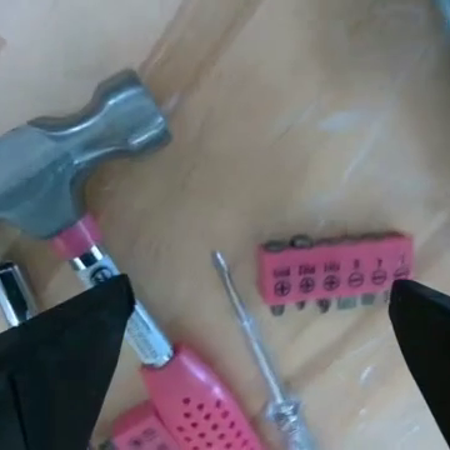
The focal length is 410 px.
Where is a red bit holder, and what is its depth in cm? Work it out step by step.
Location: (339, 269)
Endpoints: (259, 276), (412, 268)
Size in the image = √((412 - 259)² + (276 - 268)²) = 153 px
True size ≈ 5.1 cm
Depth = focal length × true size / size in the image = 410 × 5.1 / 153 = 13.7 cm
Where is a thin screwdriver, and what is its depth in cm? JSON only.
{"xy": [284, 414], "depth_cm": 14.7}
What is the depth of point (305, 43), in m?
0.11
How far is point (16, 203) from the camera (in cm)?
9.6
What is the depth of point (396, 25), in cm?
11.5
